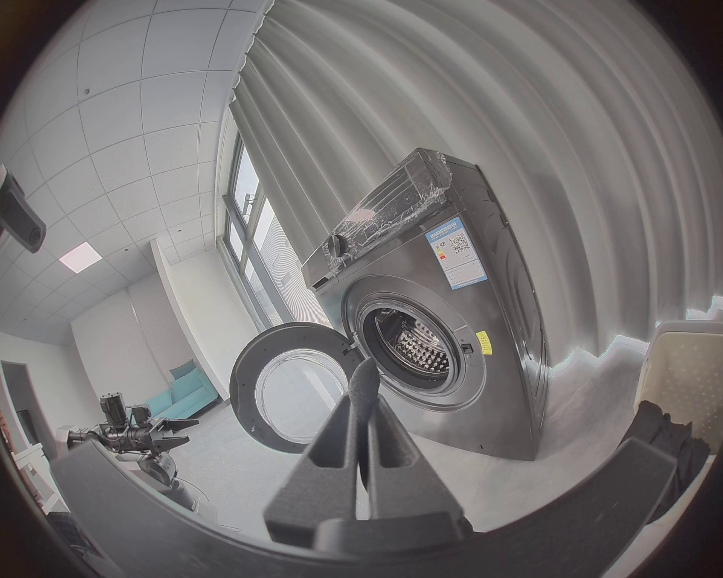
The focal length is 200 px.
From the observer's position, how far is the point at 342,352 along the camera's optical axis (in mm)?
634

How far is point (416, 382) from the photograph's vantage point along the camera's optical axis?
577 mm

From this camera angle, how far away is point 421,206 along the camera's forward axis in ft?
0.963

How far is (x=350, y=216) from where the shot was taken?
0.429m

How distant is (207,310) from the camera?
10.175ft

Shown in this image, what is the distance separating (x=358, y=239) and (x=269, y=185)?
1.275 metres

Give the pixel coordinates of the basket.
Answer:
(678, 369)

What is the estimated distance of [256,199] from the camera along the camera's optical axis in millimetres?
2034

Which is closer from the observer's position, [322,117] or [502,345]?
[502,345]

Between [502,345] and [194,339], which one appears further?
[194,339]

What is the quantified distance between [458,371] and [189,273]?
450.2 centimetres

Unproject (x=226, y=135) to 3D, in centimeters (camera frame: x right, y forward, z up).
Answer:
(-158.0, 160.9, 178.2)

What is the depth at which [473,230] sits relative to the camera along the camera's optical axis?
0.274 meters

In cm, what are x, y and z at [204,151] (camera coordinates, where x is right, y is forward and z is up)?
(-185.1, 159.6, 162.1)

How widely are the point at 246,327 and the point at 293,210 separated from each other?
10.411ft

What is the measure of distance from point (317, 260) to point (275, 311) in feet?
9.886

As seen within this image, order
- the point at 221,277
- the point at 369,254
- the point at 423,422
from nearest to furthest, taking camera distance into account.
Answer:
the point at 369,254
the point at 423,422
the point at 221,277

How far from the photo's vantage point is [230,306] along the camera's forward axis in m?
3.392
